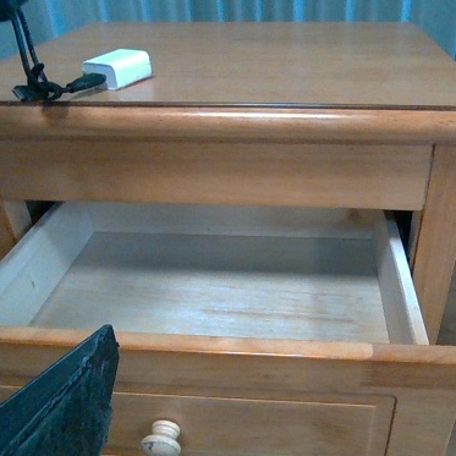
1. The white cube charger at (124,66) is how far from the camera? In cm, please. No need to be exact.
42 centimeters.
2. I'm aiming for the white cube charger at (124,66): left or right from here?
Left.
